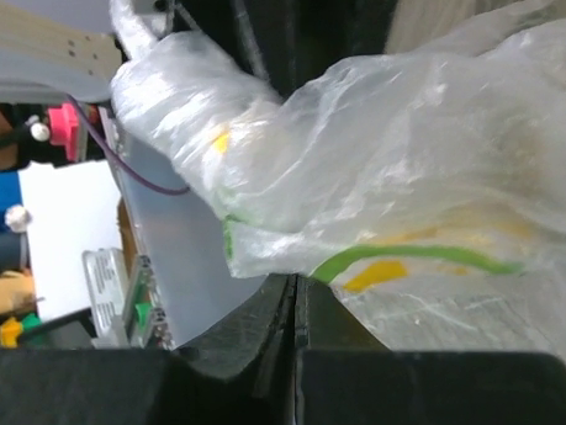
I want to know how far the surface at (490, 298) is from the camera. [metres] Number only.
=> 0.292
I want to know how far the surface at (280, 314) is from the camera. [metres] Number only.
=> 0.097
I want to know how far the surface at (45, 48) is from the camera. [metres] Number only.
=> 0.461
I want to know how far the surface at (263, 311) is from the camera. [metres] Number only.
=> 0.099
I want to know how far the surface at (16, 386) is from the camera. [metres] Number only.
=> 0.034
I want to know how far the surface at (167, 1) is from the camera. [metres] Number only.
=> 0.153
